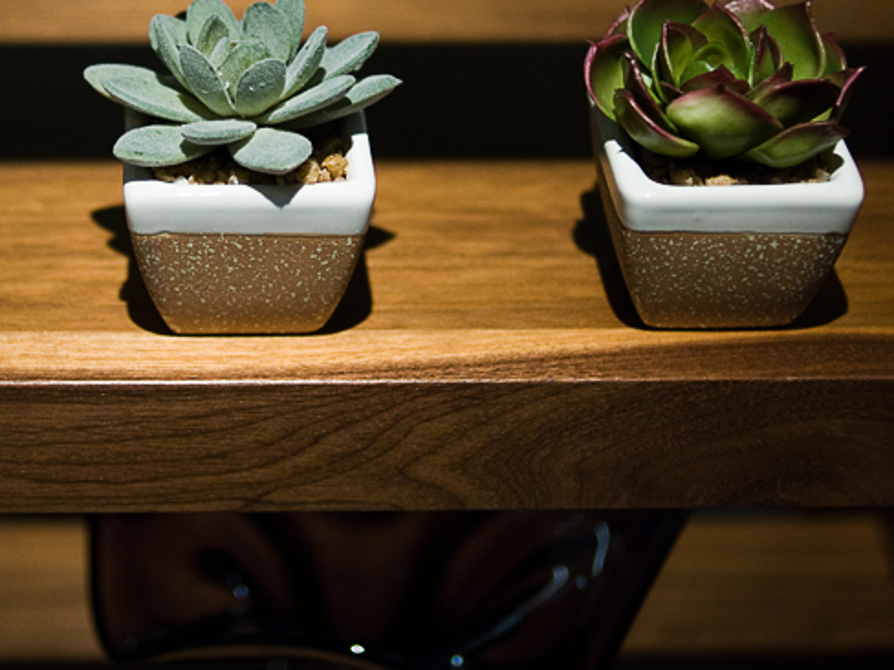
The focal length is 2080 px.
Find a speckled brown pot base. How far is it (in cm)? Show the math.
Pixel: (720, 273)
Endpoints: (621, 268), (823, 279)
Span in the image = sqrt((823 - 621)**2 + (279 - 268)**2) = 202 px
True span ~ 5.4 cm
Depth = focal length * true span / span in the image = 2080 * 5.4 / 202 = 55.6 cm
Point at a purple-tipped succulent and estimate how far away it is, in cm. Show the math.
Pixel: (720, 79)
Endpoints: (585, 57), (849, 94)
Span in the image = sqrt((849 - 585)**2 + (94 - 57)**2) = 267 px
True span ~ 7.1 cm
Depth = focal length * true span / span in the image = 2080 * 7.1 / 267 = 55.3 cm
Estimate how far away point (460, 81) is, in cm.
71.0
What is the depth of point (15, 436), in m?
0.563
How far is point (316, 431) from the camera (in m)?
0.564
